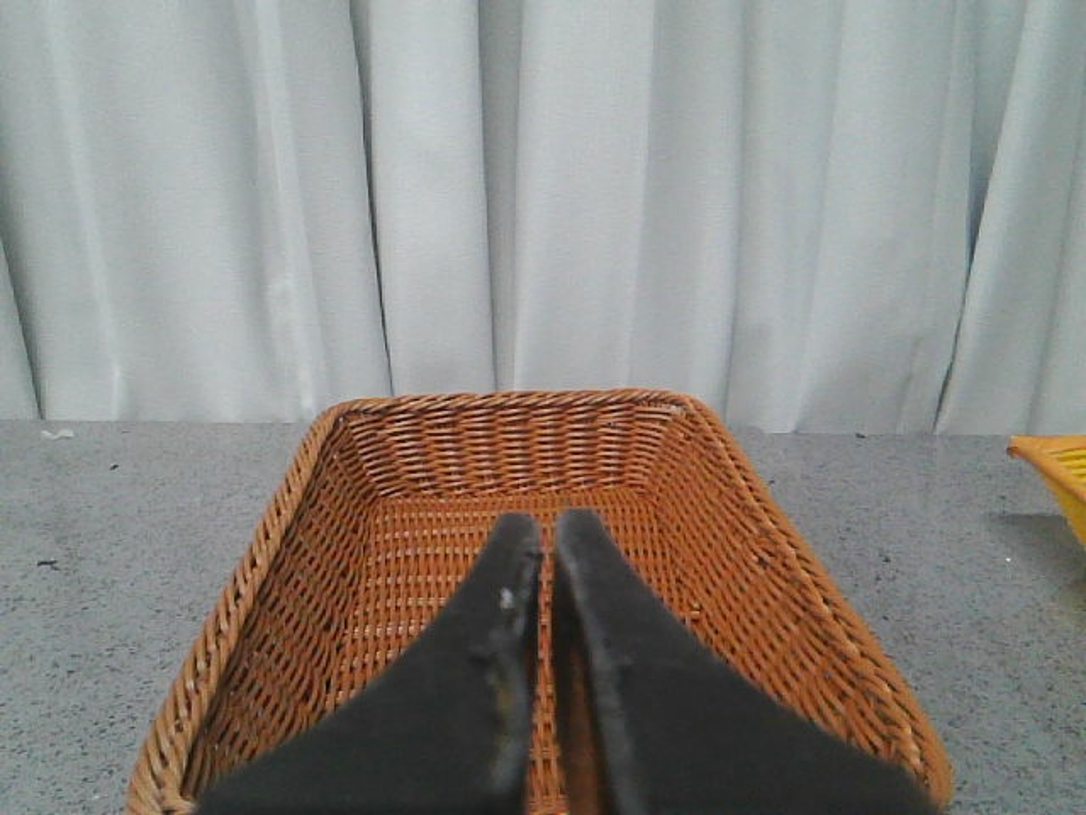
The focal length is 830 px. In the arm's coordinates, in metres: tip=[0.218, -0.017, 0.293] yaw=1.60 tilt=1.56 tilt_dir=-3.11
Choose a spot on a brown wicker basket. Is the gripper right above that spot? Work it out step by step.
Brown wicker basket: pixel (397, 484)
Spot straight below the gripper: below the picture
Gap right in the picture ≈ -0.076 m
Gap up in the picture ≈ 0.366 m
Picture right, in the arm's axes = (cos(yaw), sin(yaw)) = (cos(1.60), sin(1.60)) = (-0.029, 1.000)
Picture up, in the arm's axes = (-sin(yaw), cos(yaw)) = (-1.000, -0.029)
Move = gap right × picture right + gap up × picture up = -0.076 × (-0.029, 1.000) + 0.366 × (-1.000, -0.029) = (-0.364, -0.087) m
Goal = tip + move = (0.218, -0.017) + (-0.364, -0.087) = (-0.146, -0.104) m
Length of the move = √((-0.364)² + (-0.087)²) = 0.374 m
Lined up (within 0.02 m)? 0.374 ≥ 0.02, so no
